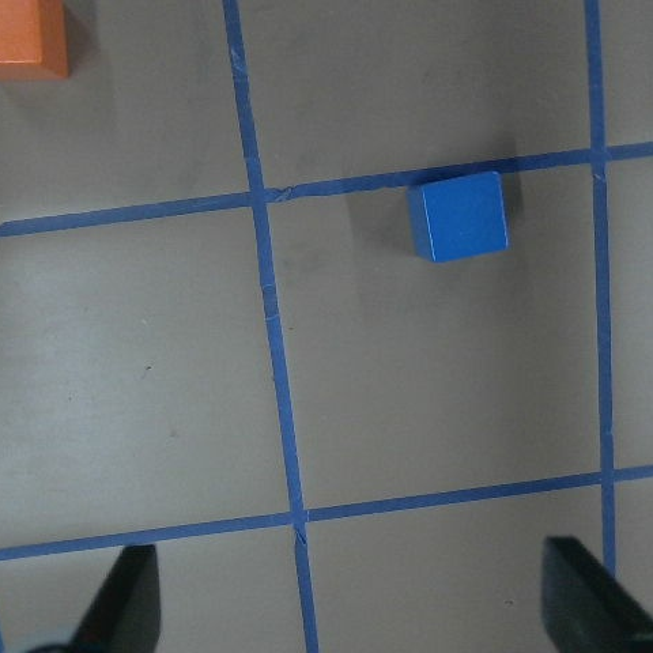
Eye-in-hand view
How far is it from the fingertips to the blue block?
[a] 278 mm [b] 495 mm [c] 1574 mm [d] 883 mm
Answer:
[a]
